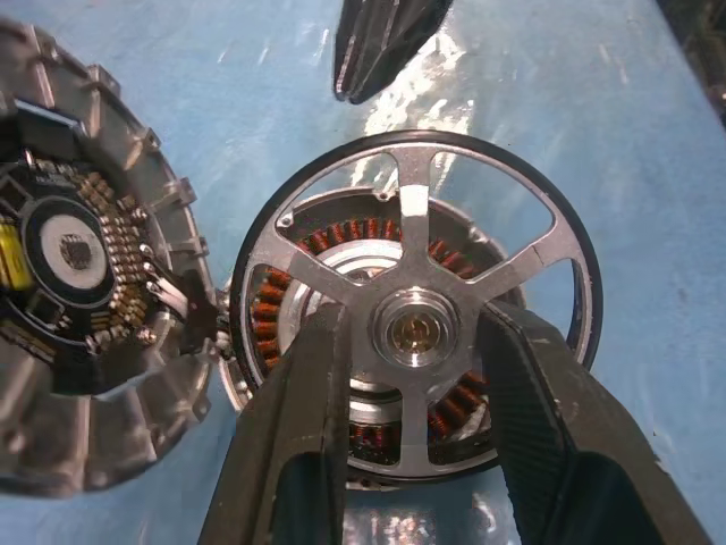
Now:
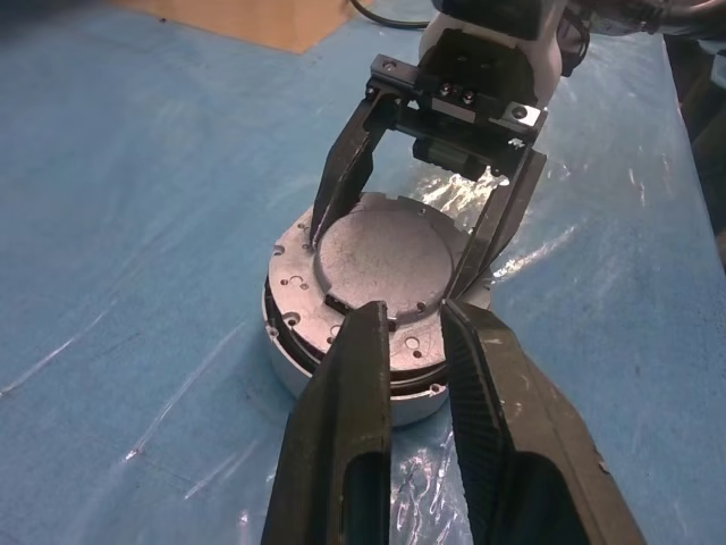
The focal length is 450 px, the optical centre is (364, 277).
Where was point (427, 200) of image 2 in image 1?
hidden
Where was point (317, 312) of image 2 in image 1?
hidden
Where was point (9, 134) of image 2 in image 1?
out of view
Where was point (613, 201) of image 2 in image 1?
[593, 89]
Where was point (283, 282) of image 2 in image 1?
moved
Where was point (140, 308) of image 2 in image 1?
hidden
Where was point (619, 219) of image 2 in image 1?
[607, 110]
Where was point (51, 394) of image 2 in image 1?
out of view
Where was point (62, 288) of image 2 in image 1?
out of view
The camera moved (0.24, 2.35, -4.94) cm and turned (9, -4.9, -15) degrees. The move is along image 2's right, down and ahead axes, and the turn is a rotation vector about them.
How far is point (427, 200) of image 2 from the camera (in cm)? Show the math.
In image 1: hidden, so can't triangulate
Depth by eye ≈ 28.4 cm
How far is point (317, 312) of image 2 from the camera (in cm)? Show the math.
In image 1: hidden, so can't triangulate
Depth by eye ≈ 16.7 cm
